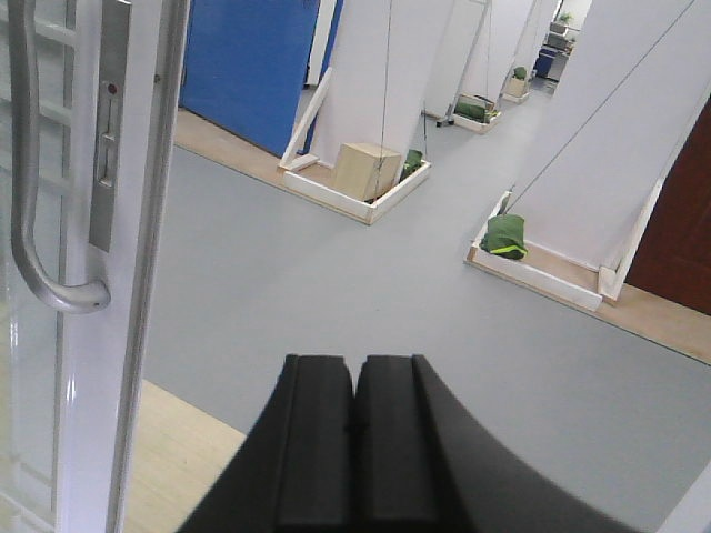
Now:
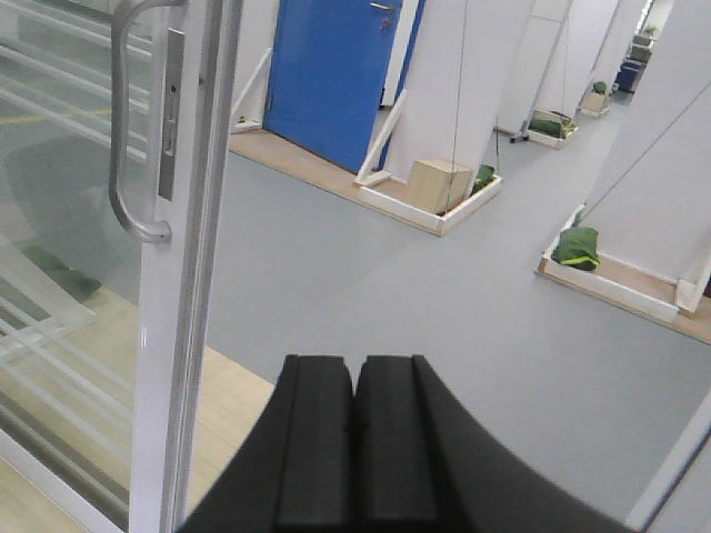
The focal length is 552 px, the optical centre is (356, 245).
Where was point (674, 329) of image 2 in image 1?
[598, 317]
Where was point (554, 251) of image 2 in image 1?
[483, 240]
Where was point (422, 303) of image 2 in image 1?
[351, 298]
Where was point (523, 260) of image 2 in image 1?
[453, 249]
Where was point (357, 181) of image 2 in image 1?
[281, 165]
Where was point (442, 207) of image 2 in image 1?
[371, 193]
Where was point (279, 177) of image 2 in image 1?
[194, 159]
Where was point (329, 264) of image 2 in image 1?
[250, 258]
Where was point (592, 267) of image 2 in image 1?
[520, 256]
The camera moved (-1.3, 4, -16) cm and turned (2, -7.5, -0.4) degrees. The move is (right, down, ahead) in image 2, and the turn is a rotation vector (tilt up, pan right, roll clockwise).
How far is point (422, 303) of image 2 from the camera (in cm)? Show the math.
Same point in image 1: (351, 298)
Lens distortion: small
Without the rotation = (351, 298) rotated by (-2, 7.5, 0.4) degrees = (423, 318)
Parallax in y = 318 − 303 = 15 px
Pixels from centre = 318 − 245 = 73 px
Depth = (focal length × move down − pixels from centre × move ahead) / parallax = (552 × 4 − 73 × (-16)) / 15 = (2208 − (-1168)) / 15 = 3376 / 15 = 225.1 cm
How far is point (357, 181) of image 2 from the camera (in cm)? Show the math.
Same point in image 1: (281, 165)
Lens distortion: small
Without the rotation = (281, 165) rotated by (-2, 7.5, 0.4) degrees = (354, 185)
Parallax in y = 185 − 181 = 4 px, too small to triangulate
Depth by eye ≈ 327.6 cm
